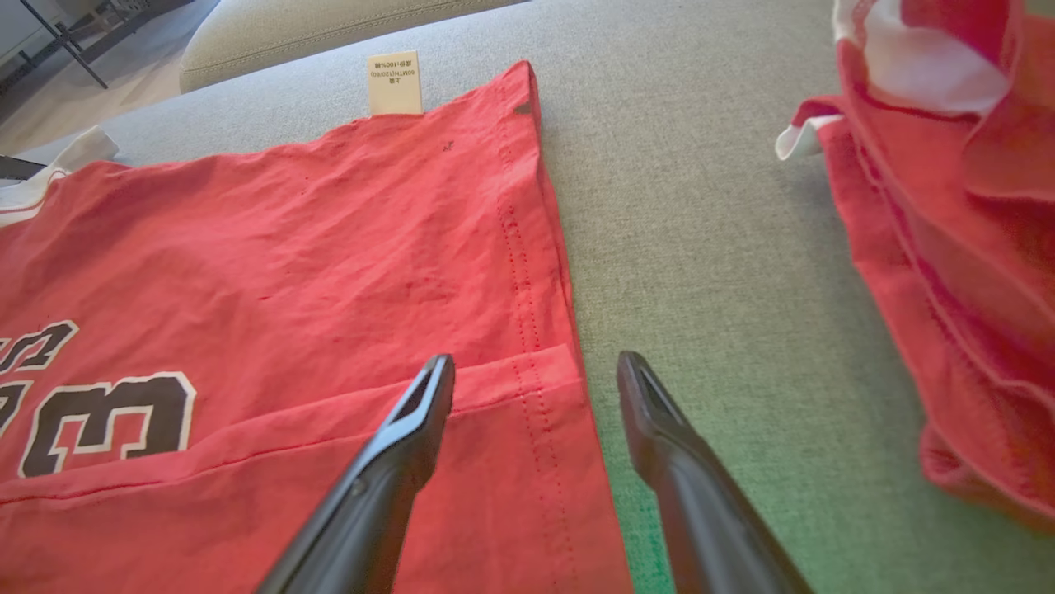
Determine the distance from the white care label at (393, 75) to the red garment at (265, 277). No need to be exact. 12 cm
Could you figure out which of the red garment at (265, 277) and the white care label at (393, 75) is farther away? the white care label
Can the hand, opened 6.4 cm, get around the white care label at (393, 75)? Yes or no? yes
